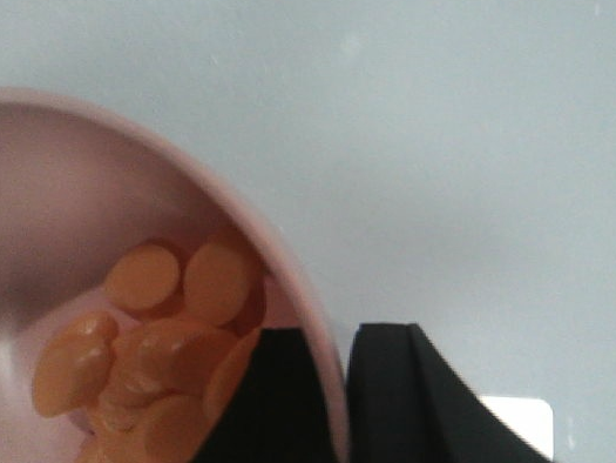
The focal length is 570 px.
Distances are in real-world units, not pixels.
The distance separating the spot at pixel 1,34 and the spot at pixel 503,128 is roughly 7.8 in.
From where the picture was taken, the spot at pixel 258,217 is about 8.0 in away.
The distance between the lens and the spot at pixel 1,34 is 9.1 in.
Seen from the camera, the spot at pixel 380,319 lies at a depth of 8.0 in.
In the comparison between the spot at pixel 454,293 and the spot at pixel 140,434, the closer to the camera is the spot at pixel 140,434.
